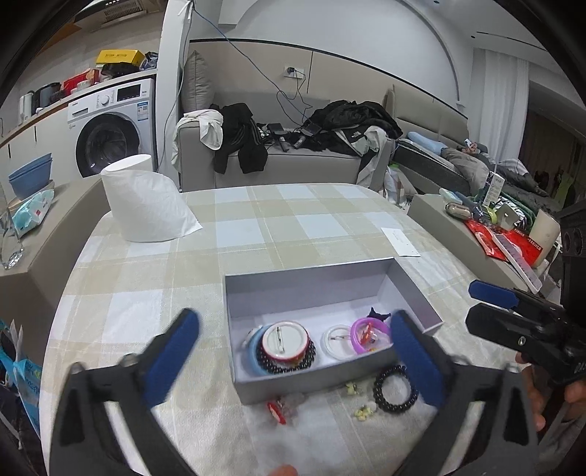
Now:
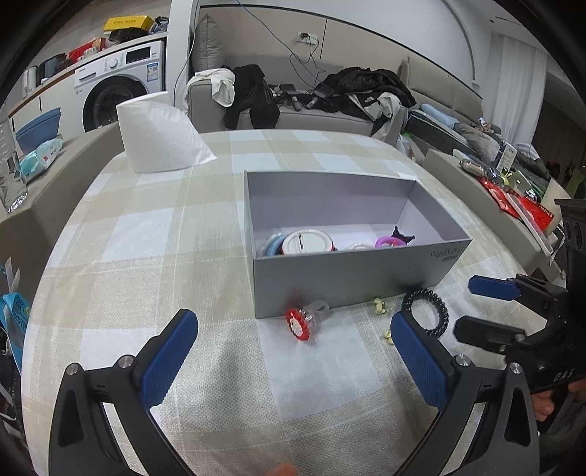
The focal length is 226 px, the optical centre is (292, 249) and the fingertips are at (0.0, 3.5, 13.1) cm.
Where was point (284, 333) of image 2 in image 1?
[266, 417]
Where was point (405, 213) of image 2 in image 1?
[384, 287]
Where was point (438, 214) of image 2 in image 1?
[413, 293]
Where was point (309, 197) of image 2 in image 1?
[288, 288]
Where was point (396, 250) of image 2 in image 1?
[365, 356]
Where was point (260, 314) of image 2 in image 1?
[245, 402]
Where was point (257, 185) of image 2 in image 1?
[235, 286]
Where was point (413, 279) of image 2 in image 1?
[385, 361]
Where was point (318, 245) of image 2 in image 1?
[295, 340]
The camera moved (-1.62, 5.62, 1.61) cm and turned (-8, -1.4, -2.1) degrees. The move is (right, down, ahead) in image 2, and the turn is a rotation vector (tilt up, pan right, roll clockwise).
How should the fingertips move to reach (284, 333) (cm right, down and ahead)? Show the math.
Match in image 1: (266, 417)
Lens distortion: too large to triangulate
Depth by eye ≈ 14.8 cm
Right of the camera ≈ -0.6 cm
Down from the camera ≈ 5.8 cm
From the fingertips = (right, down, depth) − fingertips = (-0.6, 5.8, 14.8) − (0.0, 3.5, 13.1) = (-0.6, 2.3, 1.7) cm
Is that point where the fingertips would close? no
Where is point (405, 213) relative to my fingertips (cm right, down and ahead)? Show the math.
Match in image 1: (384, 287)
Lens distortion: too large to triangulate
Depth by eye ≈ 23.5 cm
Right of the camera ≈ 13.0 cm
Down from the camera ≈ -4.2 cm
From the fingertips = (right, down, depth) − fingertips = (13.0, -4.2, 23.5) − (0.0, 3.5, 13.1) = (13.0, -7.7, 10.4) cm
Is that point where the fingertips would close? no
